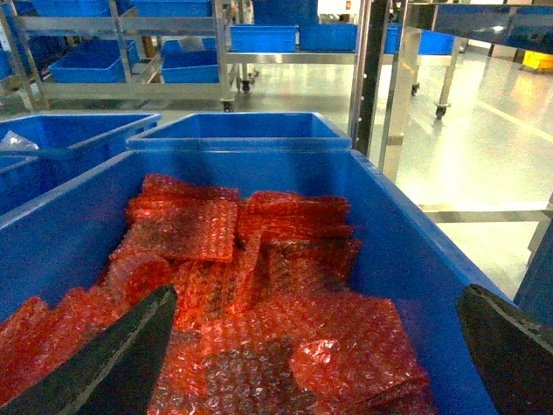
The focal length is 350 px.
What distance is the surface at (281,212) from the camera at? About 17.8 inches.
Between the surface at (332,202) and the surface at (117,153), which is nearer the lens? The surface at (332,202).
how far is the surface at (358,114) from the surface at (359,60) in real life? About 4.4 inches.
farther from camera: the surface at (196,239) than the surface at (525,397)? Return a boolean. True
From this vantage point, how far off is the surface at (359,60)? About 28.7 inches.
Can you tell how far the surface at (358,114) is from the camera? About 30.8 inches.
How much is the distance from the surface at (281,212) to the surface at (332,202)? About 2.7 inches.
